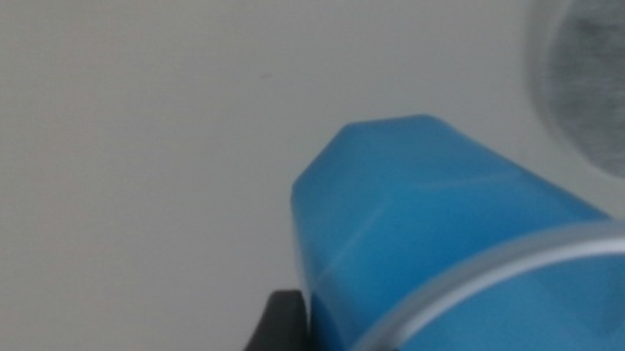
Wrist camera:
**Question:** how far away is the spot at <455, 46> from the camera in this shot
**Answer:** Roughly 255 mm.

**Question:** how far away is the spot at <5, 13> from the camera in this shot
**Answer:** Roughly 241 mm.

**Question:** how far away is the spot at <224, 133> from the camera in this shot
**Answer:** Roughly 250 mm.

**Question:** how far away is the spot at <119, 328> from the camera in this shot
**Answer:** Roughly 251 mm.

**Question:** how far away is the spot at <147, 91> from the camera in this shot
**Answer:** Roughly 247 mm.

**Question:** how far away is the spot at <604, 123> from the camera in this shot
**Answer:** Roughly 253 mm.

